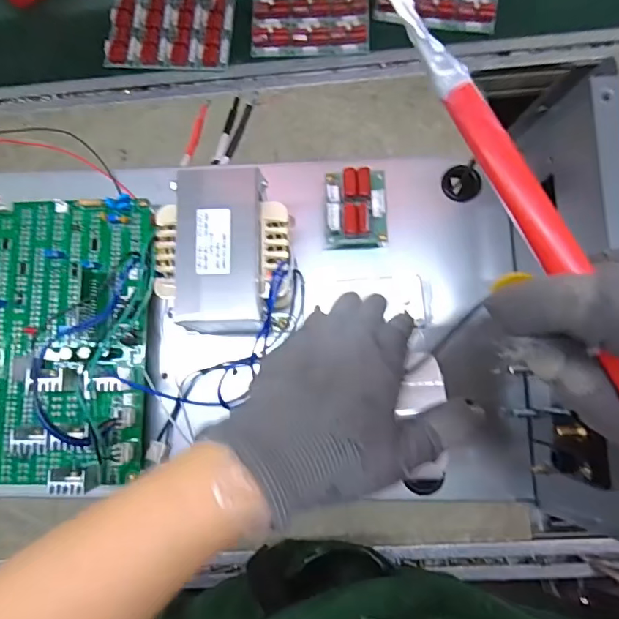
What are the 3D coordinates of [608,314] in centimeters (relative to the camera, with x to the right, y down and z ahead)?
(9.4, 0.2, 15.5)

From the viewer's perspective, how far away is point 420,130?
0.646 m

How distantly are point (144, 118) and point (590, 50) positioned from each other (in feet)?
2.063

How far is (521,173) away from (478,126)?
25mm

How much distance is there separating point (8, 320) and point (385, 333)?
0.916 ft

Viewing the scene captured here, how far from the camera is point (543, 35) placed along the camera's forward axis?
0.654 metres

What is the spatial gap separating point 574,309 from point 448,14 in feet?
2.122

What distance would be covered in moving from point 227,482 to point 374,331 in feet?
0.420

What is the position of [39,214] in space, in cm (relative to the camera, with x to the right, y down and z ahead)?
(-21.2, -7.5, 36.2)

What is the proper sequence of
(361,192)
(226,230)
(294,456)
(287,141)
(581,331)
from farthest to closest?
(287,141)
(361,192)
(226,230)
(294,456)
(581,331)

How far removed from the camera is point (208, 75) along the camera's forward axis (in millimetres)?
669

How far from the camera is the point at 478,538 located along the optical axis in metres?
0.584

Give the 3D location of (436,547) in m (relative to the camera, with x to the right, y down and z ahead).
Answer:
(0.150, 0.283, 0.582)

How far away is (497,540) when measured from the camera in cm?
58.4

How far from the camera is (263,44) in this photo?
65.9 centimetres

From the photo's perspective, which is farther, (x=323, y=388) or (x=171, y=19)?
(x=171, y=19)

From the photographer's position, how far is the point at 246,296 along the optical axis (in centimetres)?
28.4

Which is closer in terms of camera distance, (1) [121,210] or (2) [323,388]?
(2) [323,388]

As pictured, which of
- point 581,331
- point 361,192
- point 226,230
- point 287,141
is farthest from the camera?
point 287,141

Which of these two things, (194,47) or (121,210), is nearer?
(121,210)

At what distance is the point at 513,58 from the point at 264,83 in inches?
13.81

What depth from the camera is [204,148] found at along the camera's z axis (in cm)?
55.7

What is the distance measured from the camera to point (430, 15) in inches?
25.84
